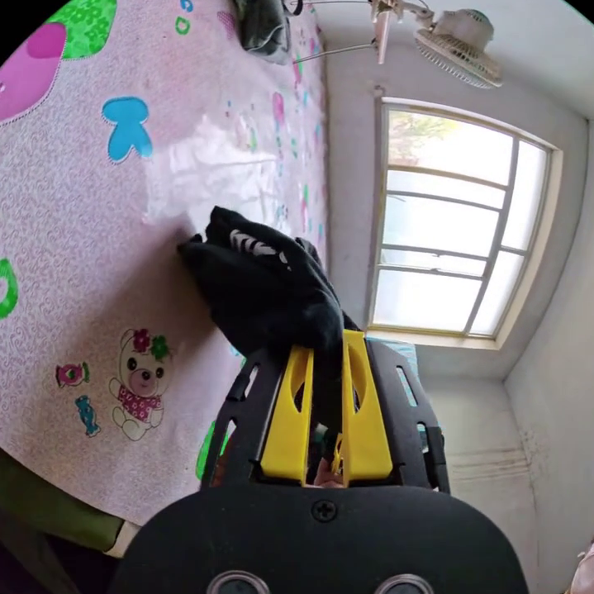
- lens-to-pixel 365,284 distance: 88 inches
- pixel 179,472 / pixel 187,201 distance: 16 inches
- distance camera to pixel 138,377: 9 inches
- depth reading for pixel 164,447: 10 inches
- which nearer pixel 187,201 or pixel 401,204: pixel 187,201
- 3D distance between pixel 164,447 and pixel 138,377: 4 inches
